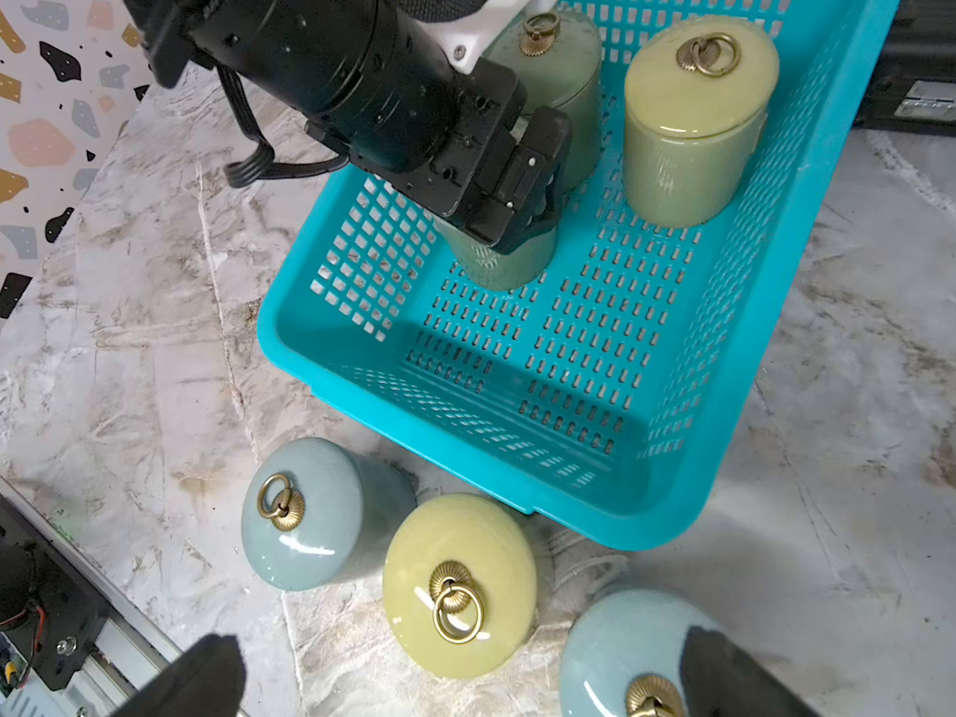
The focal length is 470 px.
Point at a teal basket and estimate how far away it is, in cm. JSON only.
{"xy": [569, 387], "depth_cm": 32.5}
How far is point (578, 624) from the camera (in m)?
0.21
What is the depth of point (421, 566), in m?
0.23
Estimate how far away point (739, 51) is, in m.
0.25
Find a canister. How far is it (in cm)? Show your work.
Pixel: (699, 85)
Endpoints: (625, 100), (757, 139)
Apparent size = √((757 − 625)² + (139 − 100)²) = 138 px
Actual size ≈ 7.6 cm
Distance = focal length × actual size ÷ apparent size = 470 × 7.6 ÷ 138 = 25.9 cm
